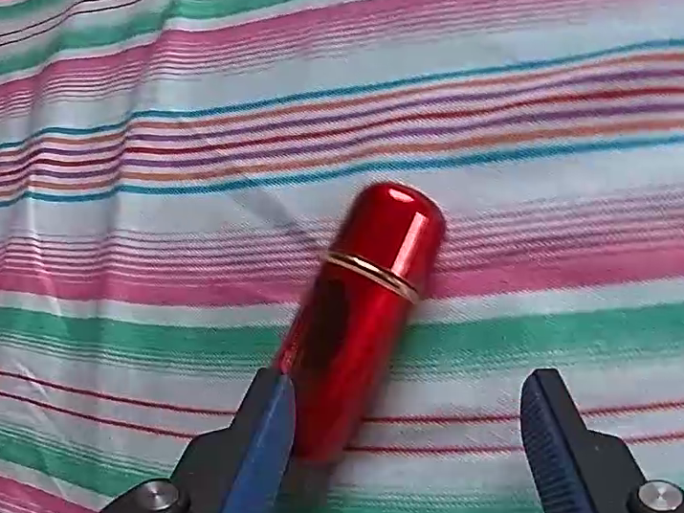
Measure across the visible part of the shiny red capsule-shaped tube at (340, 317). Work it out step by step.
Real span ~ 2.6 cm
Opposite edges: (302, 299), (397, 344)
Span in pixels = sqrt((397 - 302)**2 + (344 - 299)**2) = 105 px
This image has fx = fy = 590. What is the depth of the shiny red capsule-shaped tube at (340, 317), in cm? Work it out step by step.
Depth = focal length * real span / span in pixels = 590 * 2.6 / 105 = 14.6 cm
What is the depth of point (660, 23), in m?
0.17
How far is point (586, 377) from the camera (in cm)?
13.5
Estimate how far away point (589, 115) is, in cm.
16.1
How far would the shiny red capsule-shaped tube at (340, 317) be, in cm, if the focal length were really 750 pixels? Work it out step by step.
Depth = focal length * real span / span in pixels = 750 * 2.6 / 105 = 18.6 cm
